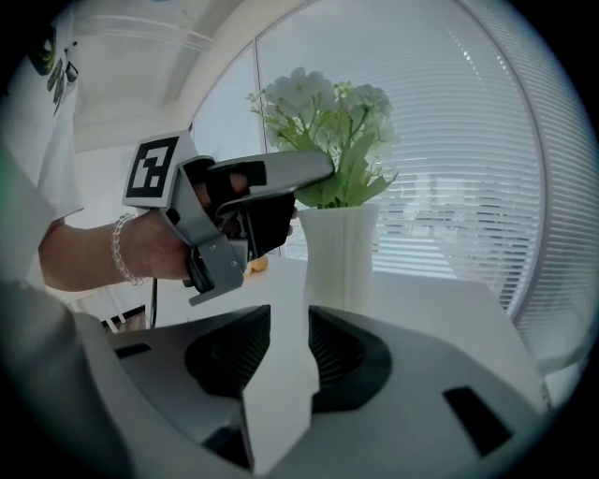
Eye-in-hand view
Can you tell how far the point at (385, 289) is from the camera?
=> Measured from the camera, the point at (385, 289) is 37 cm away.
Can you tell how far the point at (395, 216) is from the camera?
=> Measured from the camera, the point at (395, 216) is 41 cm away.
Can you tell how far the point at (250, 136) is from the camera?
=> Measured from the camera, the point at (250, 136) is 69 cm away.
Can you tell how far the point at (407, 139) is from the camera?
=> Measured from the camera, the point at (407, 139) is 32 cm away.
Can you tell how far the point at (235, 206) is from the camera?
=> Measured from the camera, the point at (235, 206) is 12 cm away.
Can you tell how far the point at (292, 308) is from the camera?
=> Measured from the camera, the point at (292, 308) is 36 cm away.
